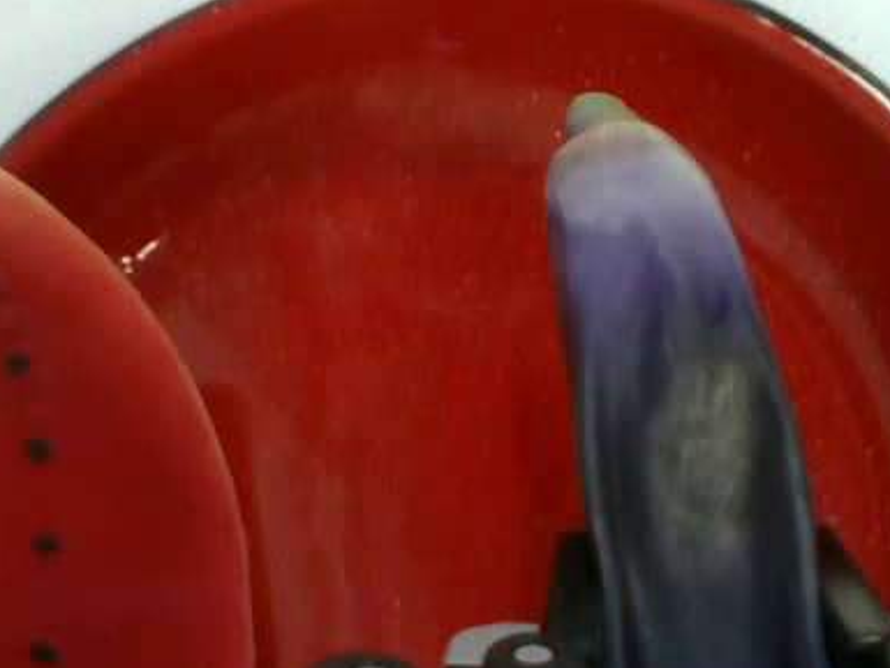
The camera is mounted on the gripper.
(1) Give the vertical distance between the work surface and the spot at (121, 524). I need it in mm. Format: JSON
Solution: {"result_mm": 46}
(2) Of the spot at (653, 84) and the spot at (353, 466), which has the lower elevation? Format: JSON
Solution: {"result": "spot at (353, 466)"}
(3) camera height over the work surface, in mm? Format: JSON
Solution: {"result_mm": 284}
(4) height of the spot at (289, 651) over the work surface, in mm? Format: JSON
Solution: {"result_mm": 0}
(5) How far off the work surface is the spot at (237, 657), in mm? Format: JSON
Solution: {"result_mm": 20}
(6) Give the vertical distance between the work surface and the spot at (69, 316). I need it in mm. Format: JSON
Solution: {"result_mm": 54}
